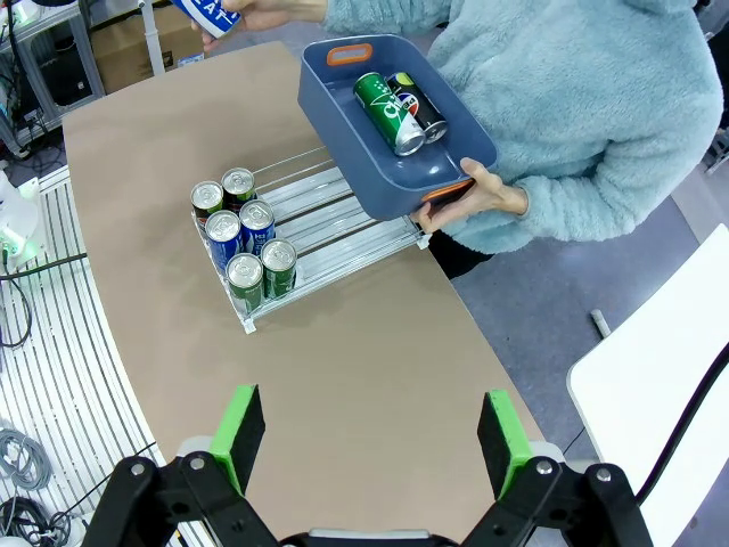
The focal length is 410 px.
Q1. With the gripper opened to 80 mm, will the green can at [403, 133] fit between the fingers?
A1. yes

Q2. Camera distance of the green can at [403, 133], in millimeters? Leave out the unit.
A2. 531

Q3. Compare the depth of the blue-grey bin and the black can at [414, 99]. Which is farther?
A3. black can

